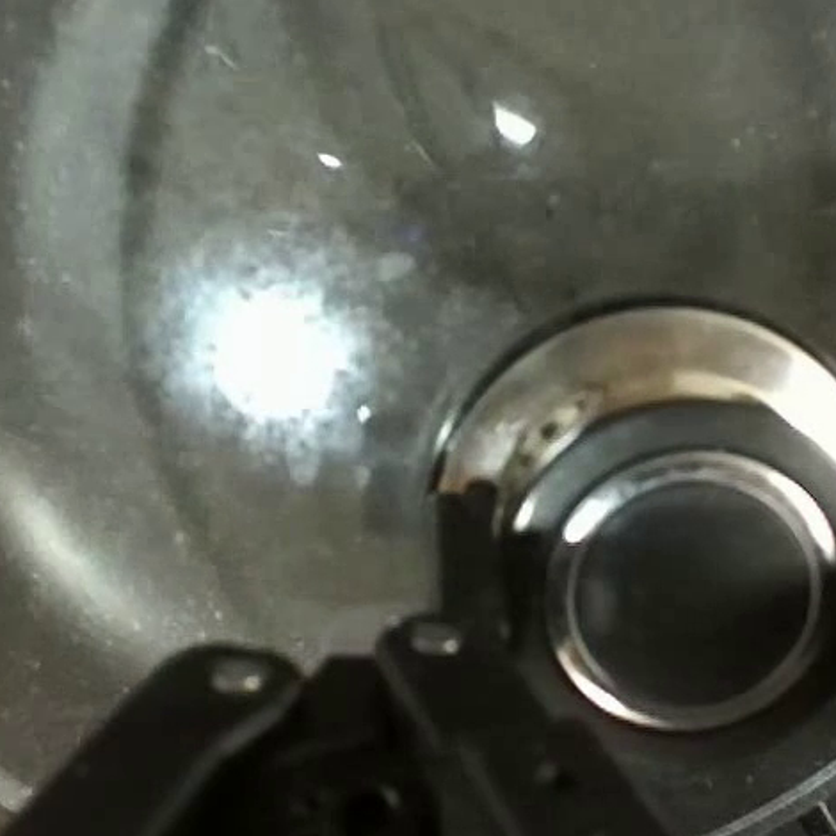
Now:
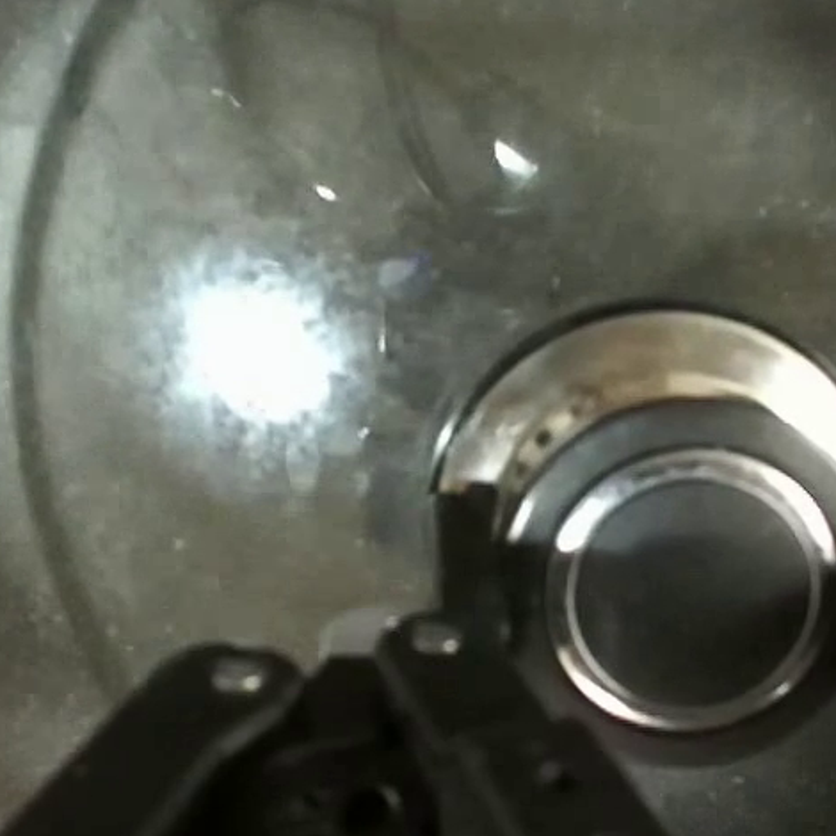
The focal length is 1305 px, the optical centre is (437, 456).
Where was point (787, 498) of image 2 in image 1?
moved
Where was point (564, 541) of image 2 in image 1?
moved
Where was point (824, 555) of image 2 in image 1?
moved
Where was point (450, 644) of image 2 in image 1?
on the gripper
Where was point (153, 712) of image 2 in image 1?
on the gripper
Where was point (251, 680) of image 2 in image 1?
on the gripper
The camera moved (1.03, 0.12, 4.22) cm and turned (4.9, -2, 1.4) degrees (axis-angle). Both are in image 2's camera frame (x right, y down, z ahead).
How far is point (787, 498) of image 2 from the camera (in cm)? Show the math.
Match in image 1: it moved, so can't triangulate
Depth by eye ≈ 14.9 cm
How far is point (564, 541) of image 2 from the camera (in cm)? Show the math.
Match in image 1: it moved, so can't triangulate
Depth by eye ≈ 15.0 cm
